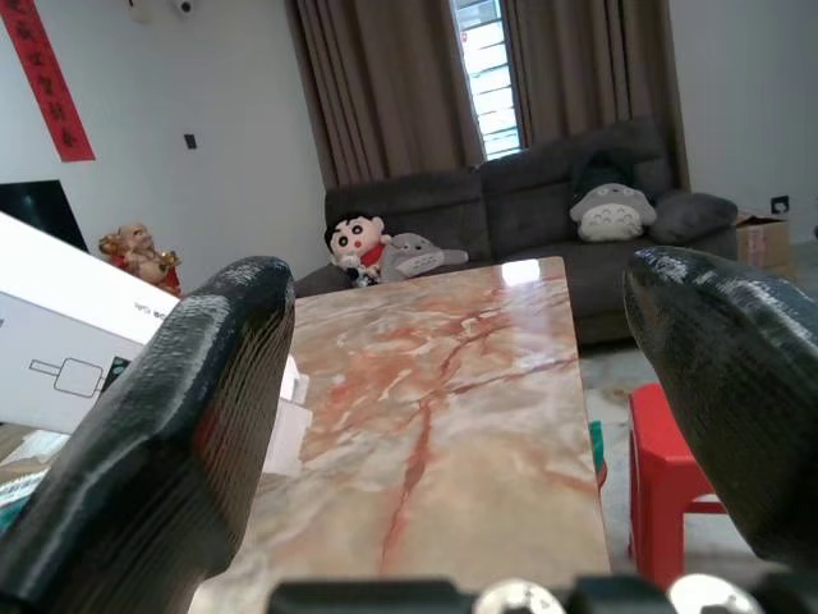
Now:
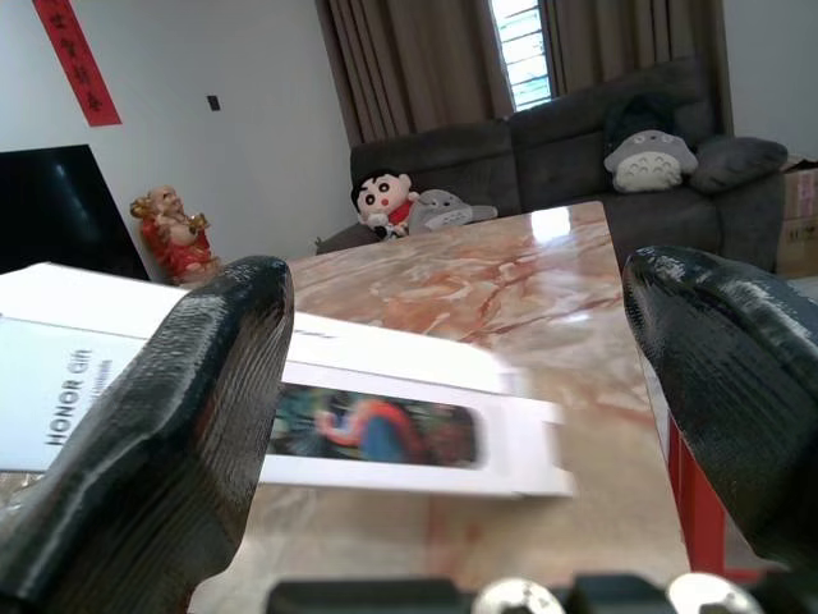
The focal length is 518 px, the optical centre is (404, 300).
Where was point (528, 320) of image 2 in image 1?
[486, 380]
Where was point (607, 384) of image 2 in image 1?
[556, 450]
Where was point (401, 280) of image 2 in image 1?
[367, 332]
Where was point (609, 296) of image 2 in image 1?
[563, 357]
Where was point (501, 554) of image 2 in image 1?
out of view
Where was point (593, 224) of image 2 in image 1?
[553, 280]
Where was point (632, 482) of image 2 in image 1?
[572, 555]
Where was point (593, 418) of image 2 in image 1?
[540, 486]
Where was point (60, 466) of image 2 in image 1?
on the gripper
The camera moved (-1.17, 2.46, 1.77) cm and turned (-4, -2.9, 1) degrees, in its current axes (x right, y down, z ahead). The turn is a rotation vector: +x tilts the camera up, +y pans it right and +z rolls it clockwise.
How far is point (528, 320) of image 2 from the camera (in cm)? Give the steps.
In image 1: (486, 380)
Lens distortion: small
With the camera's turn undone = (486, 380) rotated by (4, 2.9, -1) degrees = (513, 342)
Shift in y = 342 - 320 = 22 px
Pixels from centre = 342 - 300 = 42 px
Depth = (focal length * move down - pixels from centre * move ahead) / shift = (518 * 2.46 - 42 * 1.77) / 22 = (1274.28 - 74.34) / 22 = 1199.94 / 22 = 54.5 cm
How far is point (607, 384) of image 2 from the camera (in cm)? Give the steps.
In image 1: (556, 450)
Lens distortion: small
With the camera's turn undone = (556, 450) rotated by (4, 2.9, -1) degrees = (584, 411)
Shift in y = 411 - 384 = 27 px
Pixels from centre = 411 - 300 = 111 px
Depth = (focal length * move down - pixels from centre * move ahead) / shift = (518 * 2.46 - 111 * 1.77) / 27 = (1274.28 - 196.47) / 27 = 1077.81 / 27 = 39.9 cm
